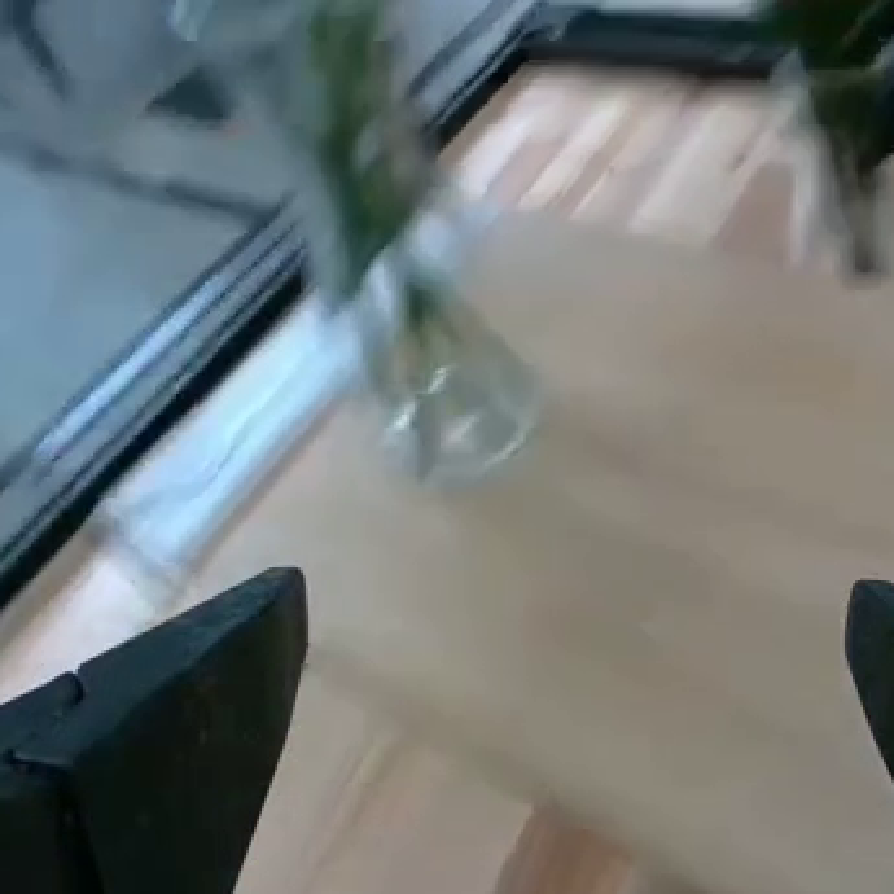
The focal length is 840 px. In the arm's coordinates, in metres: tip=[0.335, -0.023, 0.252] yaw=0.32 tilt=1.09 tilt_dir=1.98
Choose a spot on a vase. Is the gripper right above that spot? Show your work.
Vase: pixel (304, 53)
Where the gripper would land: (644, 870)
Gap right in the picture ≈ -0.049 m
Gap up in the picture ≈ 0.123 m
Picture right, in the arm's axes = (cos(yaw), sin(yaw)) = (cos(0.32), sin(0.32)) = (0.949, 0.315)
Picture up, in the arm's axes = (-sin(yaw), cos(yaw)) = (-0.315, 0.949)
Move = gap right × picture right + gap up × picture up = -0.049 × (0.949, 0.315) + 0.123 × (-0.315, 0.949) = (-0.085, 0.101) m
New position = tip + move = (0.335, -0.023) + (-0.085, 0.101) = (0.250, 0.078) m
Length of the move = √((-0.085)² + 0.101²) = 0.132 m
Lined up (within 0.02 m)? 0.132 ≥ 0.02, so no
